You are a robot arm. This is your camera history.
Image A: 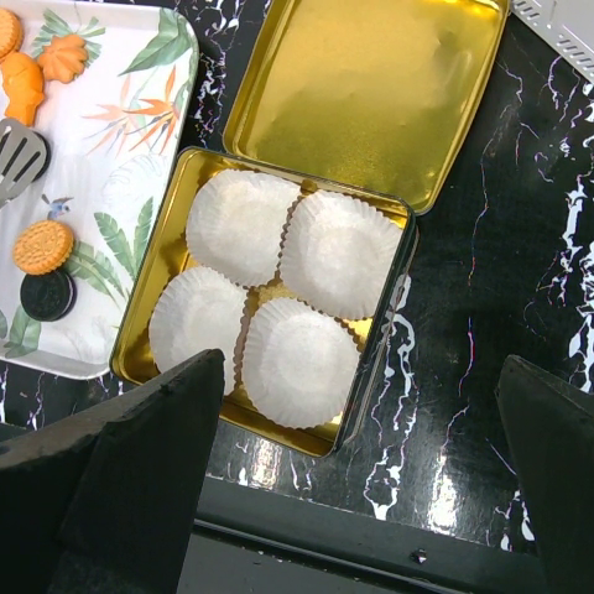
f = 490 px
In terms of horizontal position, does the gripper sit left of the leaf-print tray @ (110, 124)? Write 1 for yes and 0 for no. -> 0
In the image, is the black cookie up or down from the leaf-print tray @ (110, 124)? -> Down.
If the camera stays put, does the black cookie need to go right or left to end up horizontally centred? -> Right.
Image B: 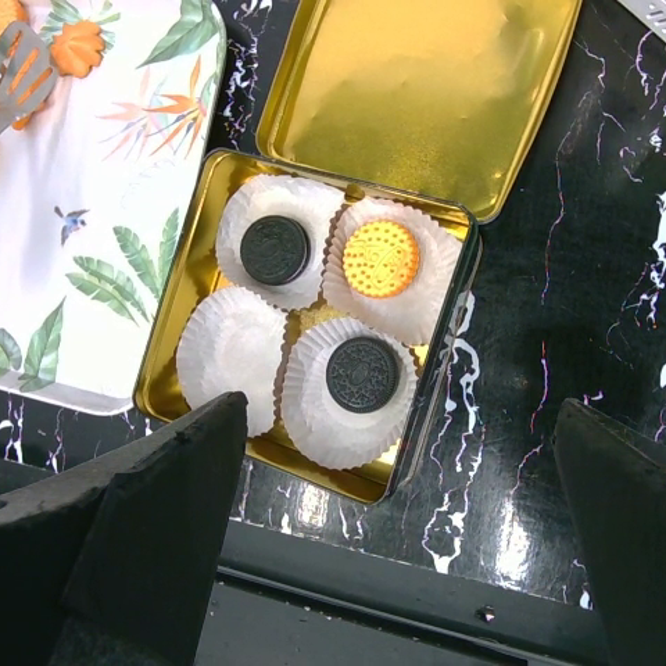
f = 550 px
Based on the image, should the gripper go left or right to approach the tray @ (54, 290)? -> Left.
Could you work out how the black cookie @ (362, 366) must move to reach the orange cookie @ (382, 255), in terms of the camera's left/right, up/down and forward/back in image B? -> 1.2 cm right, 6.7 cm up and 0.0 cm forward.
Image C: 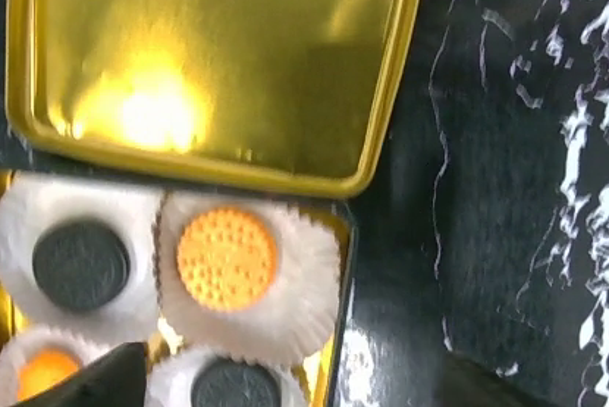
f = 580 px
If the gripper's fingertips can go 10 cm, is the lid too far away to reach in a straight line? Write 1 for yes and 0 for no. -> 1
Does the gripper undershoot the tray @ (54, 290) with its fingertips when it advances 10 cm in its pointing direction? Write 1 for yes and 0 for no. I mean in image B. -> 1
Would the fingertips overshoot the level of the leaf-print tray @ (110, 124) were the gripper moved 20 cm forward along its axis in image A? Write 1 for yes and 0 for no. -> 0
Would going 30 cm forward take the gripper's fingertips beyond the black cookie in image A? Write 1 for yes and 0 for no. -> 1
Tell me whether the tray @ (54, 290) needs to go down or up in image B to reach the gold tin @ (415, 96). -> Up.
